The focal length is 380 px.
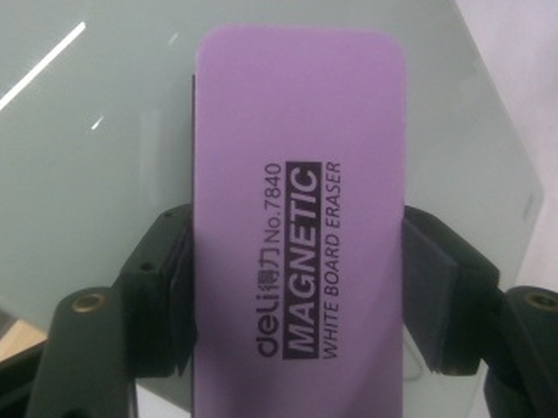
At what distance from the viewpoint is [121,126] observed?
100 mm

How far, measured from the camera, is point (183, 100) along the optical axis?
111 mm

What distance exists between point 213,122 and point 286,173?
0.020 metres

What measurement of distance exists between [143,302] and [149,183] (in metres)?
0.041

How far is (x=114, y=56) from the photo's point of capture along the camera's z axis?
3.91 inches

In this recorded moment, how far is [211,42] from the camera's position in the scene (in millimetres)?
82

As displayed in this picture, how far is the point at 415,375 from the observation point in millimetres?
175

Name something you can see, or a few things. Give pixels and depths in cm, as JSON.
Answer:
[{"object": "eraser", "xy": [297, 216], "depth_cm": 8.5}, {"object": "board", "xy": [46, 175], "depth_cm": 8.9}]

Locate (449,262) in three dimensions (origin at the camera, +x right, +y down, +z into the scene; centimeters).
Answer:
(3.2, 1.0, 7.2)

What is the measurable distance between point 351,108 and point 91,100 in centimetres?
6.6

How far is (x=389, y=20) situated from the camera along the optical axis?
16.1 cm

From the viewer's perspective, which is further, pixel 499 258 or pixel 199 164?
pixel 499 258

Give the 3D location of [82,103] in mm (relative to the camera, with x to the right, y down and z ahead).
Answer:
(-51, -27, 94)

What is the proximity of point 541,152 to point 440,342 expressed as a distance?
26.9 centimetres

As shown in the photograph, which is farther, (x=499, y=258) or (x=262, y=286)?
(x=499, y=258)

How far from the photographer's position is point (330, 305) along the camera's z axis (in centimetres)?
8.6

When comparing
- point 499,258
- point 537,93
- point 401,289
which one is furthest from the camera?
point 537,93

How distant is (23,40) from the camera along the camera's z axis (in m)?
0.087
